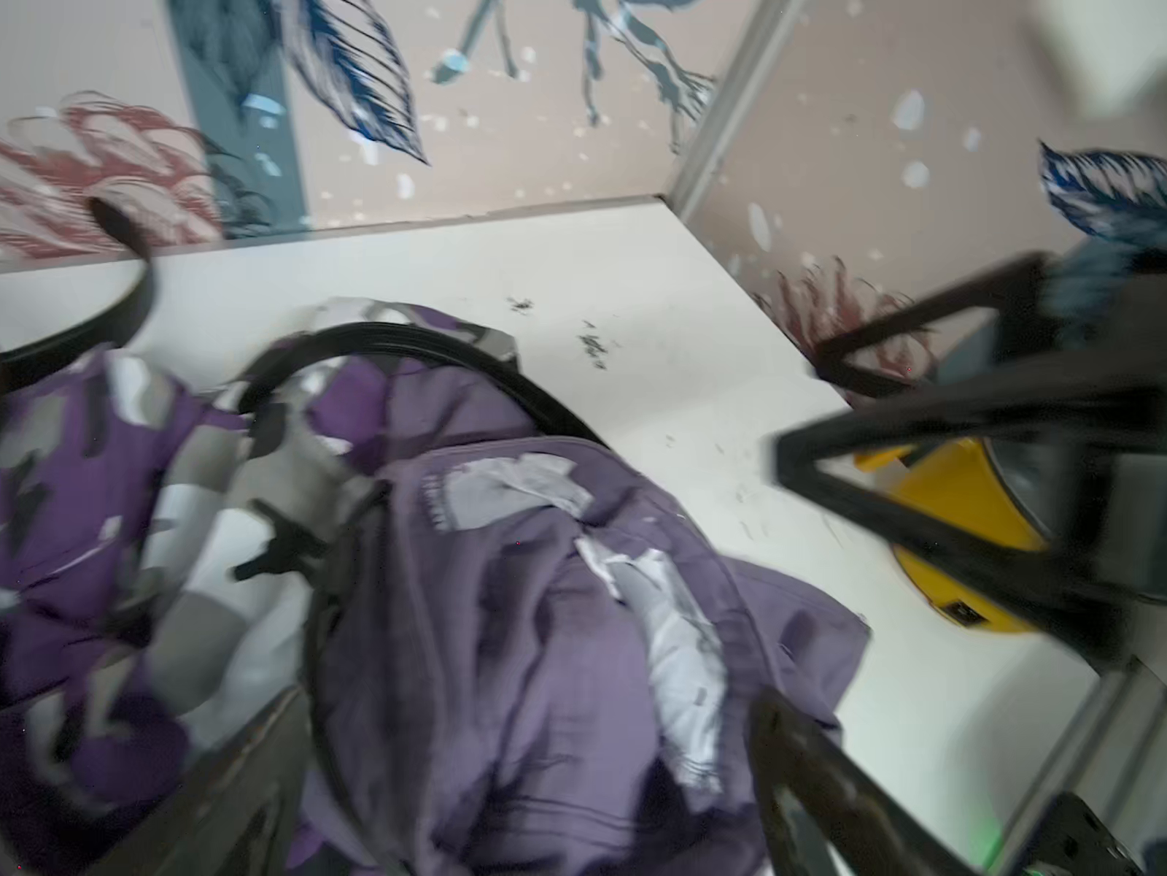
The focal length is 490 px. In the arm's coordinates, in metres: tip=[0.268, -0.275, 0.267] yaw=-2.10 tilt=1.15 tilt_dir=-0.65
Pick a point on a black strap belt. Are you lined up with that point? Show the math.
Black strap belt: pixel (400, 332)
Spot straight below the gripper: (435, 779)
Error right in the image ≈ -0.050 m
Error up in the image ≈ 0.258 m
Image right, in the arm's axes = (cos(yaw), sin(yaw)) = (cos(-2.10), sin(-2.10)) = (-0.505, -0.863)
Image up, in the arm's axes = (-sin(yaw), cos(yaw)) = (0.863, -0.505)
Move = error right * image right + error up * image up = -0.050 * (-0.505, -0.863) + 0.258 * (0.863, -0.505) = (0.248, -0.087) m
New position = tip + move = (0.268, -0.275) + (0.248, -0.087) = (0.516, -0.362) m
Distance to move = sqrt(0.248^2 + (-0.087)^2) = 0.263 m
Lined up (within 0.02 m)? 0.263 >= 0.02, so no
